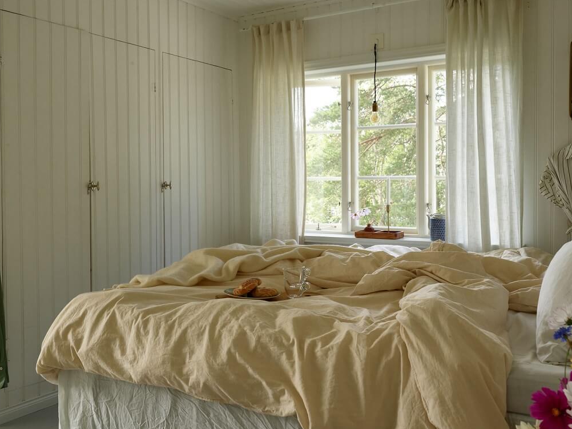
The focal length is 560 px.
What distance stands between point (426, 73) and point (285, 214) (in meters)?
1.53

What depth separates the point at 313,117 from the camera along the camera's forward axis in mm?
4666

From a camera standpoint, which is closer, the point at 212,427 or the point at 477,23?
the point at 212,427

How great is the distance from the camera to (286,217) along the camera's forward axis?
451 cm

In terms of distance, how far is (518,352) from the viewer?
1.65 metres

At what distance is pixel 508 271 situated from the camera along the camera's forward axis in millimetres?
2348

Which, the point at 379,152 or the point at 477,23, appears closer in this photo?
the point at 477,23

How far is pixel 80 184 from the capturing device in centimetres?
347

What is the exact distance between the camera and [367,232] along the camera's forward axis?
4198 millimetres

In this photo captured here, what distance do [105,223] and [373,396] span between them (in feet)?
8.46

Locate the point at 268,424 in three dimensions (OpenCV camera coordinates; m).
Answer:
(-0.05, 0.66, 1.77)

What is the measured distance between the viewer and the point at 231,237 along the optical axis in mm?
4853

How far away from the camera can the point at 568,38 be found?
3.44 m

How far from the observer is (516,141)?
3.55 m

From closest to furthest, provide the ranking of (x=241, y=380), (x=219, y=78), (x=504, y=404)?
(x=504, y=404) → (x=241, y=380) → (x=219, y=78)

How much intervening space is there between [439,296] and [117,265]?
2.59 metres

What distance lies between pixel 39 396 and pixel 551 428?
300 centimetres

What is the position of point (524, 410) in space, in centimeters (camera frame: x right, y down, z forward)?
(62, 51, 147)

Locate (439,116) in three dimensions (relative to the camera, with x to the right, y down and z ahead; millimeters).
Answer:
(1141, -729, 4125)

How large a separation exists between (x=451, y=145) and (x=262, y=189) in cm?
158

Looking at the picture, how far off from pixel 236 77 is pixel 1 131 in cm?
224

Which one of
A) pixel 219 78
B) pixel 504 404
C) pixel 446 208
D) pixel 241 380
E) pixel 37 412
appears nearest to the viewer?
pixel 504 404

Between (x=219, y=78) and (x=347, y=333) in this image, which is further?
(x=219, y=78)
